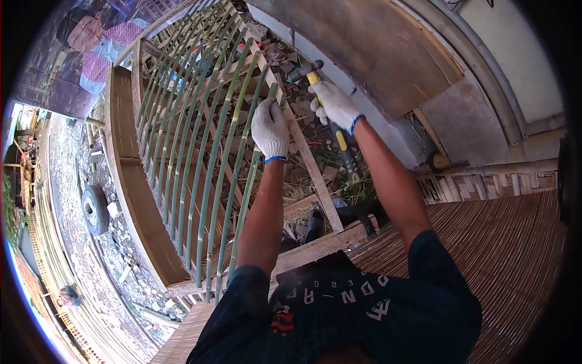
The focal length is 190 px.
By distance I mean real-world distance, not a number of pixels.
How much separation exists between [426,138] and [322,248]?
1.031 m

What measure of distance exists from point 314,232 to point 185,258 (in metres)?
0.939

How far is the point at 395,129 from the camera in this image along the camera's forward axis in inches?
38.08

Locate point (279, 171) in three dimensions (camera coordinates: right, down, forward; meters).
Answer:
(-0.020, -0.018, 0.419)

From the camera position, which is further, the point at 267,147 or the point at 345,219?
the point at 345,219

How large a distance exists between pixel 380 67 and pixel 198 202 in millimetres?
1426

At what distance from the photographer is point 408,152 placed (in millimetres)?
979

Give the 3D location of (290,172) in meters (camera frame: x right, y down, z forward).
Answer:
(0.016, -0.048, 1.252)

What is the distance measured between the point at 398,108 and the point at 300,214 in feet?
2.999

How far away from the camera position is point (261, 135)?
414 mm

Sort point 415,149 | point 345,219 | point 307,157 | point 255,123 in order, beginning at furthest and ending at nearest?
point 415,149
point 345,219
point 307,157
point 255,123

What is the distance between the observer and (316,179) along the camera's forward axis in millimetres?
472

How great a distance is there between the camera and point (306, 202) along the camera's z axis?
1267 mm

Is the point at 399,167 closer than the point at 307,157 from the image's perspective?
Yes

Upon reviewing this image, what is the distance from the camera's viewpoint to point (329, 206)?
1.559ft

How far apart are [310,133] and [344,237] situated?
91.1 cm

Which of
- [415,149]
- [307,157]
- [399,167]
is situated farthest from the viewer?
[415,149]

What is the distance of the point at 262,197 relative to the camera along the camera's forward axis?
0.378m

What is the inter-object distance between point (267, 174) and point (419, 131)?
1065 mm

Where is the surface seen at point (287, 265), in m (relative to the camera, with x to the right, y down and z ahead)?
(-0.002, 0.242, 0.488)

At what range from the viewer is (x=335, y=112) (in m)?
0.363

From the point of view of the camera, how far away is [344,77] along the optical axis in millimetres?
999
